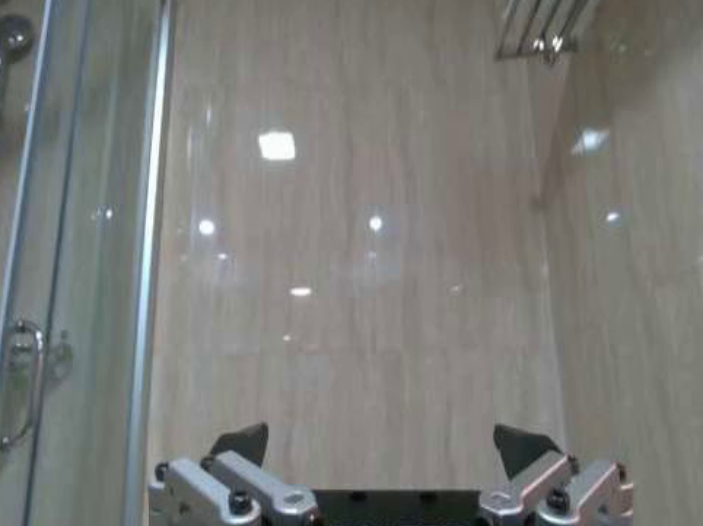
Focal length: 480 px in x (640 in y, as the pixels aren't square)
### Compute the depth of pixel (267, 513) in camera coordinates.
0.13 m.

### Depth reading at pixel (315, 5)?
1.42 m.

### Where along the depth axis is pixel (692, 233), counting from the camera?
0.77 m.

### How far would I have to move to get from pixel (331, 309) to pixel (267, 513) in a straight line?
1.08 m.

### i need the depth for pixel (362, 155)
1.32 m.

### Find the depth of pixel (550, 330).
1.22 m.

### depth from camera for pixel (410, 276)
1.24 m.

